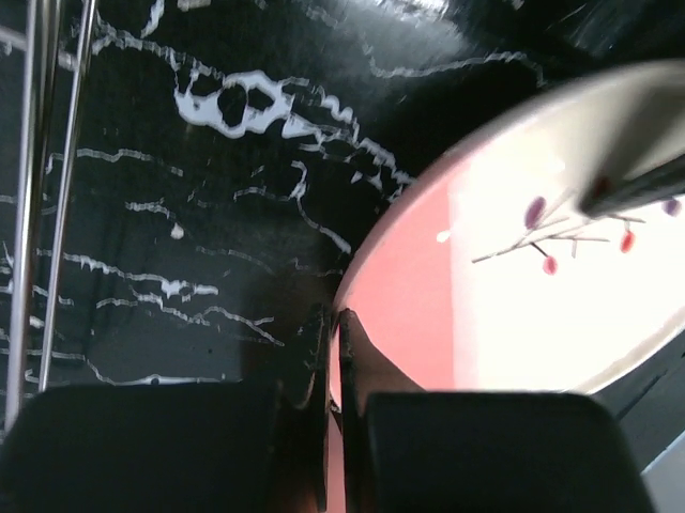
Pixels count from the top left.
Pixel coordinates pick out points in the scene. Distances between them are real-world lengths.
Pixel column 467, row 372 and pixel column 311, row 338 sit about 11.2 cm from each other.
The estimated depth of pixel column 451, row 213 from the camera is 13.7 cm.
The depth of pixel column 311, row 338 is 11.1 cm.
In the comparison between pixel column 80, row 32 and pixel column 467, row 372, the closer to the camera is pixel column 80, row 32.
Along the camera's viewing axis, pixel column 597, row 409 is 3.3 cm out.
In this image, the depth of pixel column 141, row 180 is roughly 17.2 cm.
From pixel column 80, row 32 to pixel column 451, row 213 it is 14.2 cm.
